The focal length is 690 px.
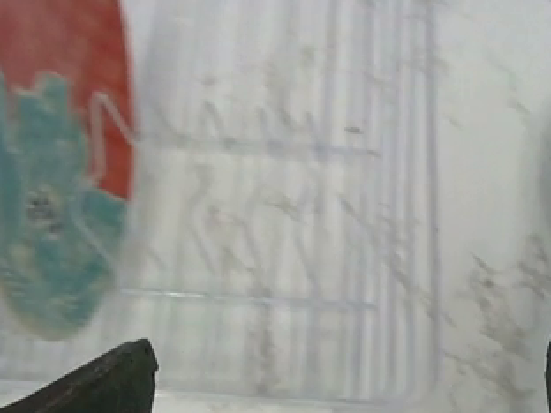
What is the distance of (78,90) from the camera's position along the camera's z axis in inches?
15.56

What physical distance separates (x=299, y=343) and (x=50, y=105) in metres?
0.201

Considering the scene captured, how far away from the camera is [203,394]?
16.62 inches

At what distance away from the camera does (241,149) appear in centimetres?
49.9

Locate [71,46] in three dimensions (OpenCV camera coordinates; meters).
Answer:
(-0.105, -0.083, 0.385)

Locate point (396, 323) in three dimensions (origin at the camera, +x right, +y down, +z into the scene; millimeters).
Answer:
(80, 77, 446)

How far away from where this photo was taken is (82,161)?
0.401m

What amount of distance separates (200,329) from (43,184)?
136mm

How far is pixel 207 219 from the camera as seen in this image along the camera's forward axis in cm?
47.4

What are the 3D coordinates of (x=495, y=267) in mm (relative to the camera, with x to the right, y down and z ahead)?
(153, 42, 466)

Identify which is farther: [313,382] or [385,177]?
[385,177]

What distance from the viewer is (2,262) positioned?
0.308 meters

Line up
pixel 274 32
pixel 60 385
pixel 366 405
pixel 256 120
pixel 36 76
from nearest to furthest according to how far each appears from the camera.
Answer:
pixel 60 385
pixel 36 76
pixel 366 405
pixel 256 120
pixel 274 32

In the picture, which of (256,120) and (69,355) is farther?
(256,120)

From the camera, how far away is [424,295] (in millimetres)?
456

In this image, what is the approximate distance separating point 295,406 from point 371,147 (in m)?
0.195

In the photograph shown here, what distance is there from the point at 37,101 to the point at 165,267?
0.147 meters

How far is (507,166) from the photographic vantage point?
50.2 centimetres

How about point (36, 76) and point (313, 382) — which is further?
point (313, 382)

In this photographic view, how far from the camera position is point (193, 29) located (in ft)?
1.780

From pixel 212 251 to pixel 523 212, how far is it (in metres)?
0.222

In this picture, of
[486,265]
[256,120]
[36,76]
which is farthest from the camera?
[256,120]

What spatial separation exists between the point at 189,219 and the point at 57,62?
142 millimetres
